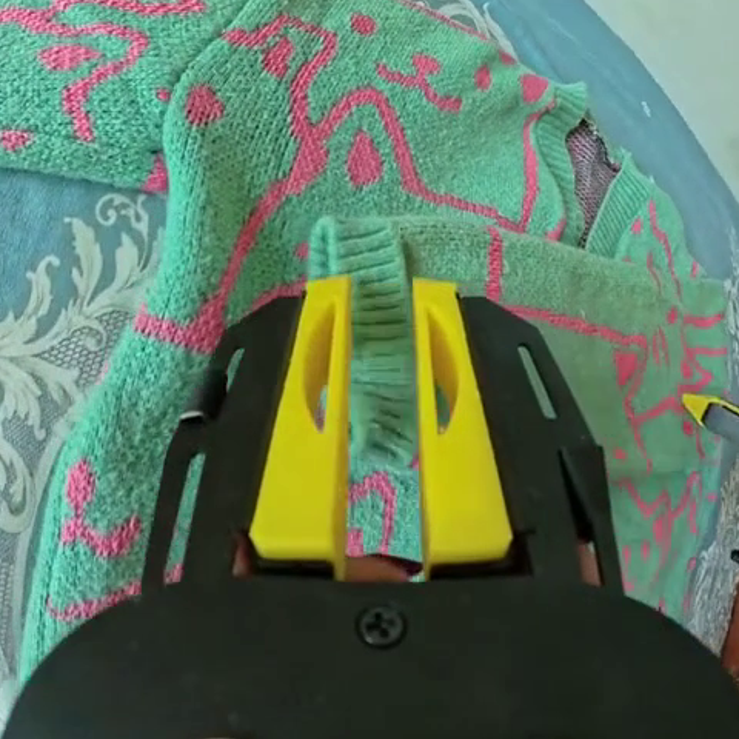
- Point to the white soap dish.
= no white soap dish in view
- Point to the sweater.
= 300,133
